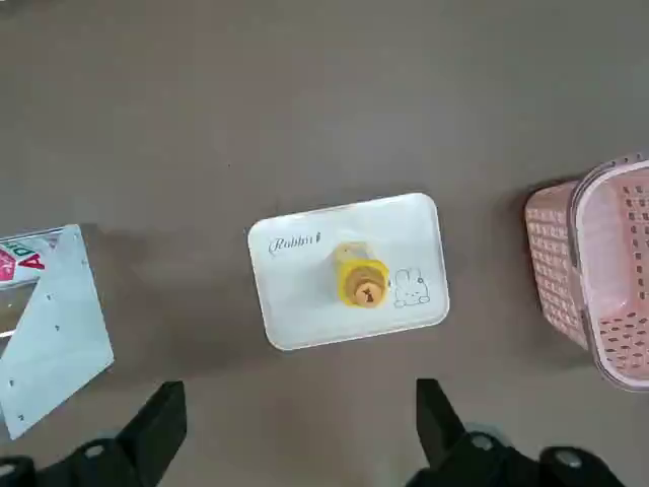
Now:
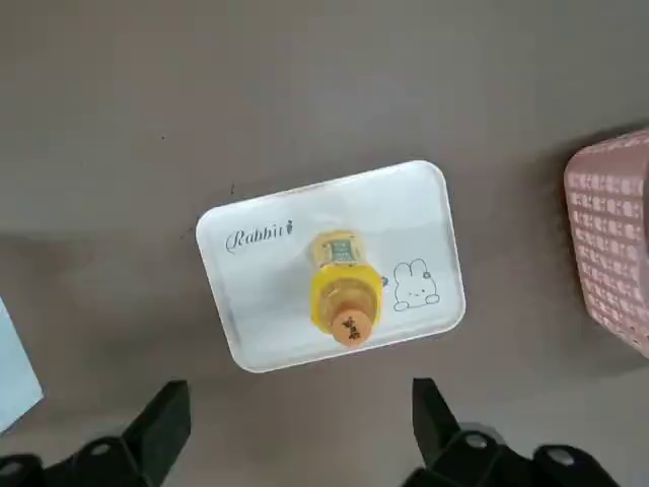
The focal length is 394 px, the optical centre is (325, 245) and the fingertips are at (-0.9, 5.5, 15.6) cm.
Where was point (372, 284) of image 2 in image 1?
[382, 272]
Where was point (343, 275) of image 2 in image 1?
[360, 265]
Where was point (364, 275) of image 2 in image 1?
[376, 266]
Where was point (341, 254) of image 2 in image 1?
[359, 254]
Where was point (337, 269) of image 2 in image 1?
[355, 261]
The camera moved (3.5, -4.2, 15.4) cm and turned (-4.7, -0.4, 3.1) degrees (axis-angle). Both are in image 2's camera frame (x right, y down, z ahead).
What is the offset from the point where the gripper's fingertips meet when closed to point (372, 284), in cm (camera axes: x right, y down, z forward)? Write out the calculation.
Same point in image 1: (382, 272)
Lens distortion: small
Corrected for the turn = (382, 272) rotated by (4.7, 0.4, -3.1) degrees = (385, 236)
Parallax in y = 236 - 284 = -48 px
Pixels from centre = 236 - 245 = -9 px
Depth = (focal length * move down - pixels from centre * move ahead) / parallax = (394 * (-4.2) - (-9) * 15.4) / (-48) = (-1654.8 - (-138.6)) / (-48) = -1516.2 / (-48) = 31.6 cm
Right of the camera = (x - centre x) * depth / focal length = (372 - 325) * 31.6 / 394 = 3.8 cm
Down from the camera = (y - centre y) * depth / focal length = (284 - 245) * 31.6 / 394 = 3.1 cm
Offset = (right, down, depth) - fingertips = (3.8, 3.1, 31.6) - (-0.9, 5.5, 15.6) = (4.7, -2.4, 16.0) cm
If I closed now, would that point be between the fingertips? no
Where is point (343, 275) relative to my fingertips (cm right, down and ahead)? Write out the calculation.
Same point in image 1: (360, 265)
Lens distortion: small
Corrected for the turn = (360, 265) rotated by (4.7, 0.4, -3.1) degrees = (363, 231)
Parallax in y = 231 - 275 = -44 px
Pixels from centre = 231 - 245 = -14 px
Depth = (focal length * move down - pixels from centre * move ahead) / parallax = (394 * (-4.2) - (-14) * 15.4) / (-44) = (-1654.8 - (-215.6)) / (-44) = -1439.2 / (-44) = 32.7 cm
Right of the camera = (x - centre x) * depth / focal length = (343 - 325) * 32.7 / 394 = 1.5 cm
Down from the camera = (y - centre y) * depth / focal length = (275 - 245) * 32.7 / 394 = 2.5 cm
Offset = (right, down, depth) - fingertips = (1.5, 2.5, 32.7) - (-0.9, 5.5, 15.6) = (2.4, -3.0, 17.1) cm
If I closed now, would that point be between the fingertips? no
